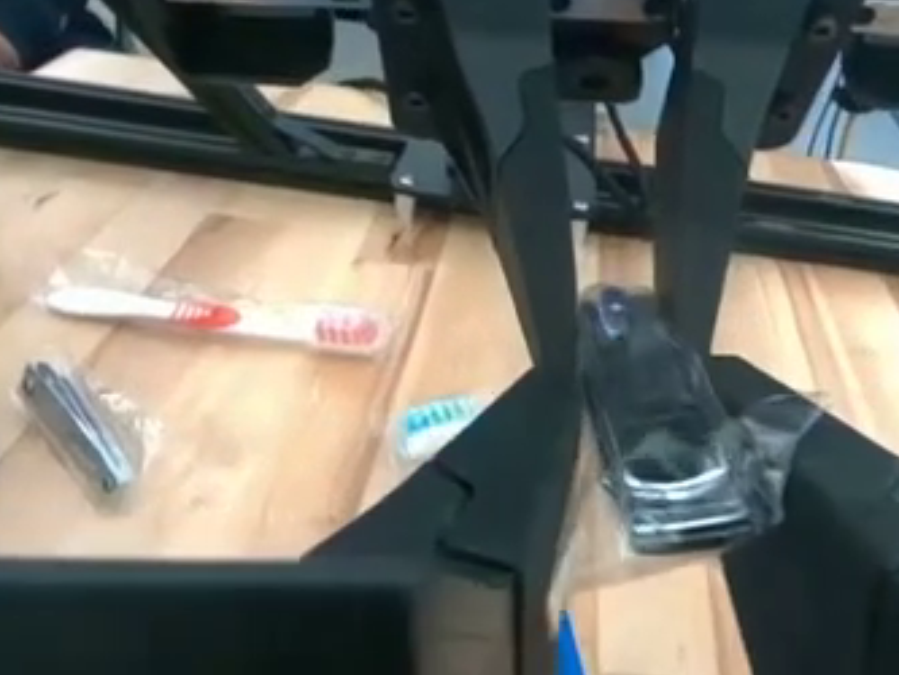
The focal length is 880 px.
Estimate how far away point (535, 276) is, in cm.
13.8
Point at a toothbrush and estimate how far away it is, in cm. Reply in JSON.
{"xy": [319, 325], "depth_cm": 41.6}
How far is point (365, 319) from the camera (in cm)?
41.9
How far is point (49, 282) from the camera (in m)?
0.427
